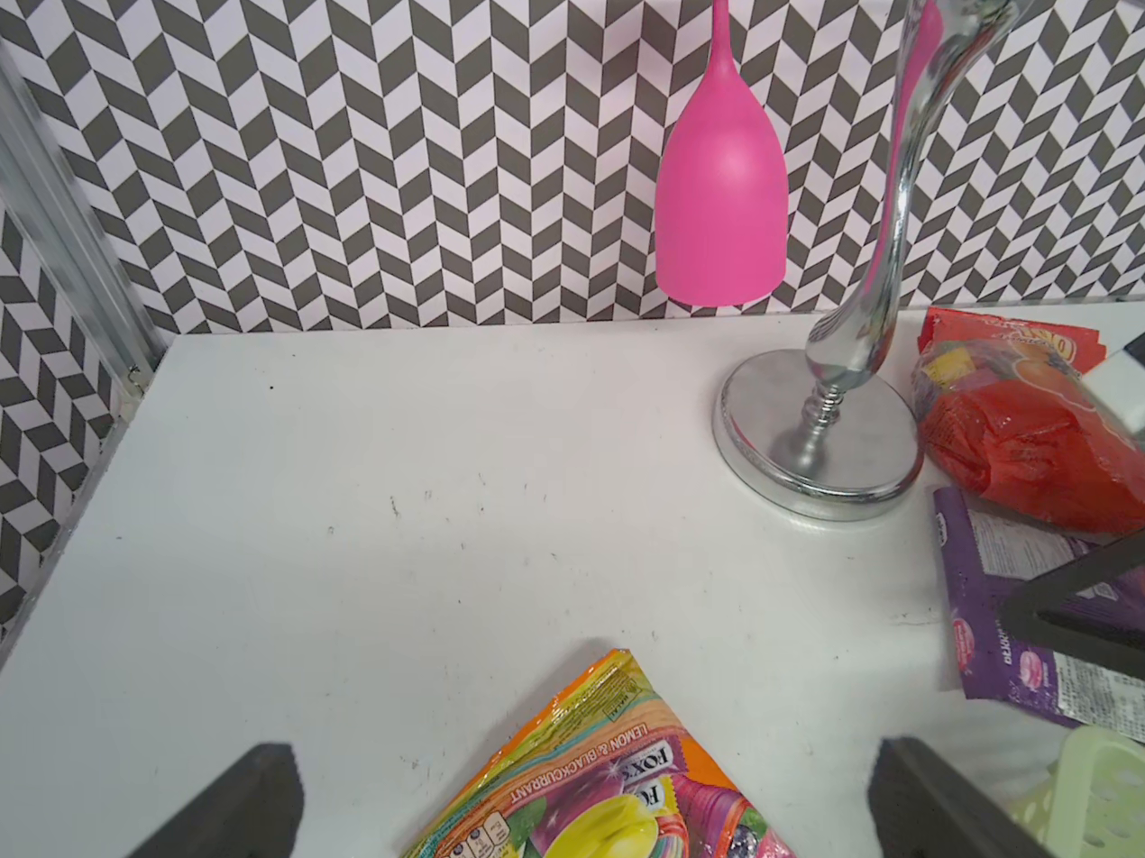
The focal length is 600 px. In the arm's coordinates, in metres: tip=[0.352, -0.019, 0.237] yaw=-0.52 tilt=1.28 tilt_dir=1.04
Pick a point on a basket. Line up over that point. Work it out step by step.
Basket: pixel (1132, 821)
Going straight down, the gripper lands: below the image
Gap right in the image ≈ 0.246 m
Gap up in the image ≈ 0.038 m
Image right, in the arm's axes = (cos(yaw), sin(yaw)) = (cos(-0.52), sin(-0.52)) = (0.868, -0.497)
Image up, in the arm's axes = (-sin(yaw), cos(yaw)) = (0.497, 0.868)
Move = gap right · image right + gap up · image up = 0.246 · (0.868, -0.497) + 0.038 · (0.497, 0.868) = (0.232, -0.089) m
Goal = tip + move = (0.352, -0.019) + (0.232, -0.089) = (0.584, -0.108) m
Distance to move = √(0.232² + (-0.089)²) = 0.248 m
Lined up before moving (within 0.02 m)? 0.248 ≥ 0.02, so no
